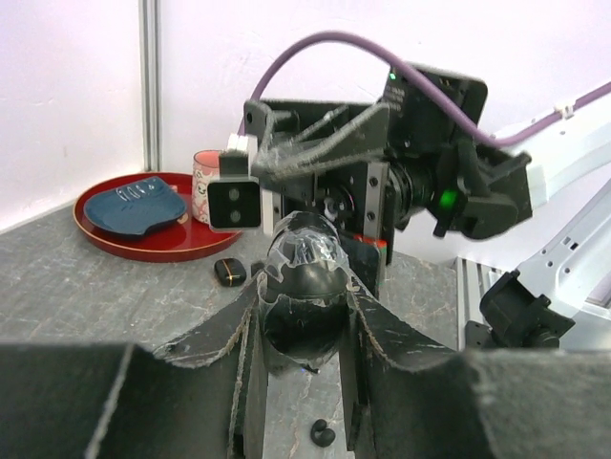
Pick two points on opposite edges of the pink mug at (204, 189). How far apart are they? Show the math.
Real size ~ 13.1 cm
Endpoints: (203, 222), (207, 150)
Size in the image = sqrt((207 - 203)**2 + (222 - 150)**2) = 72 px
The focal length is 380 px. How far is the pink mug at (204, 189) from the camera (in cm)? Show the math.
Distance = focal length * real size / size in the image = 380 * 13.1 / 72 = 69.1 cm
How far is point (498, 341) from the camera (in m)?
0.471
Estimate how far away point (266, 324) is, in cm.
9.3
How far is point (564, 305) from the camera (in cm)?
39.9
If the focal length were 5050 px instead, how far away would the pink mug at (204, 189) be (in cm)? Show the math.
Distance = focal length * real size / size in the image = 5050 * 13.1 / 72 = 918.8 cm
